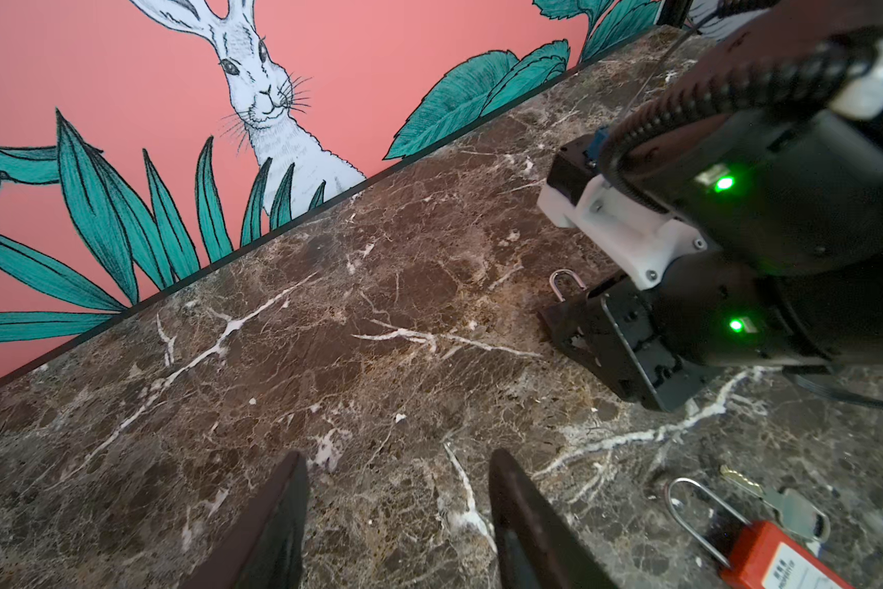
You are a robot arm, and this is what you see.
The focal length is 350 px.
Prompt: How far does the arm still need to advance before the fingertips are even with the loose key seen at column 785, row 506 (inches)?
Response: In the gripper's forward direction, the gap from the tips to the loose key seen at column 785, row 506 measures 2.7 inches.

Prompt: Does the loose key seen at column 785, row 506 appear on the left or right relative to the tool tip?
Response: The loose key seen at column 785, row 506 lies to the gripper's right.

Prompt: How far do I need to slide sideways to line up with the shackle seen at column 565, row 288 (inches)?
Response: The left/right displacement of the shackle seen at column 565, row 288 relative to the tool tip is 6.5 inches to the right.

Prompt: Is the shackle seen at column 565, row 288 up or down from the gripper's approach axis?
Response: In the gripper frame, the vertical direction toward the shackle seen at column 565, row 288 is down.

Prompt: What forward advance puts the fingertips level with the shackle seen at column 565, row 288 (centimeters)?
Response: The gripper's remaining advance to be level with the shackle seen at column 565, row 288 is 22.0 centimeters.

